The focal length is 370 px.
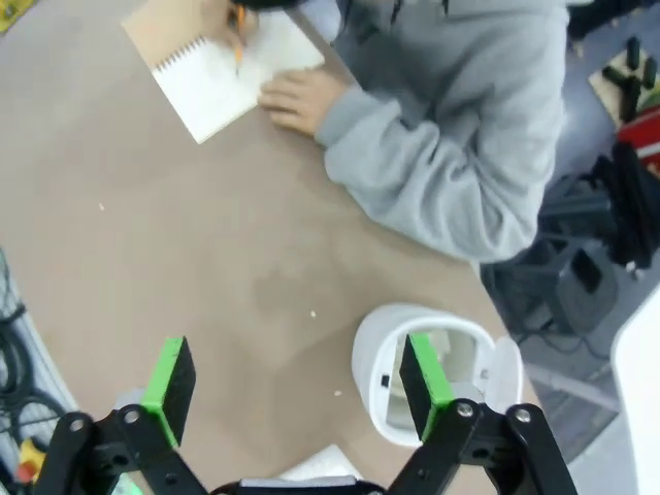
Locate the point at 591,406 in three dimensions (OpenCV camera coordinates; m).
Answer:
(1.300, 0.752, 1.435)

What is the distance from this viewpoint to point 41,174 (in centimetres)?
44.3

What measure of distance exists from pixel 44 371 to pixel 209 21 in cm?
70.2

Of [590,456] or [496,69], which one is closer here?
[496,69]

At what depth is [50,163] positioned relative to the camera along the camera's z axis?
17.50 inches

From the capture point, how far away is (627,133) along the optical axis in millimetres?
1364

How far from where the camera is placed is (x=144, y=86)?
45.5cm

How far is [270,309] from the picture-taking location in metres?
0.465

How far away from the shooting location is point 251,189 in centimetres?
46.5

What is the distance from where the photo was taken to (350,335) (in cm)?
47.2

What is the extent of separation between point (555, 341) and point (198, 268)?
1.521 metres

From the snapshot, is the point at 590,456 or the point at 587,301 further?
the point at 590,456

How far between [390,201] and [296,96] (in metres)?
0.173

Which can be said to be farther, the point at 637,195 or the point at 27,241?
the point at 637,195

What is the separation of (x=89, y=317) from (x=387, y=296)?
1.360 feet

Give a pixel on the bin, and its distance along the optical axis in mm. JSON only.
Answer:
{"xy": [373, 356], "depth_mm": 349}

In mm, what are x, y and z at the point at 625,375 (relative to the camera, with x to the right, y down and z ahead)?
(538, 219, 505)

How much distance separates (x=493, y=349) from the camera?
0.340m
